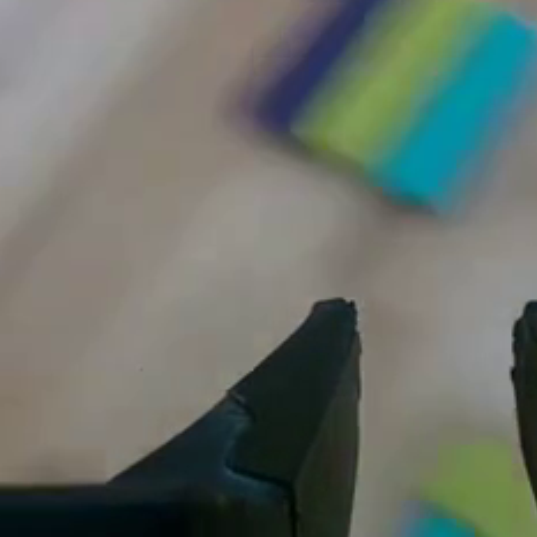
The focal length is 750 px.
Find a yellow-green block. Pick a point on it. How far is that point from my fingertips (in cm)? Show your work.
Where the fingertips would meet: pixel (439, 333), depth ~ 11.0 cm
Yellow-green block: pixel (360, 114), depth ~ 25.2 cm
Forward = object depth - fingertip depth = 25.2 - 11.0 = 14.2 cm
Right of the fingertips ~ -1.3 cm
Down from the fingertips ~ -4.9 cm
Distance = sqrt(forward**2 + right**2 + down**2) = sqrt(14.2**2 + (-1.3)**2 + (-4.9)**2) = 15.1 cm
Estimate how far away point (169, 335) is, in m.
0.24
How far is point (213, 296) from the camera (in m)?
0.25
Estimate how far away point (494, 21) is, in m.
0.26
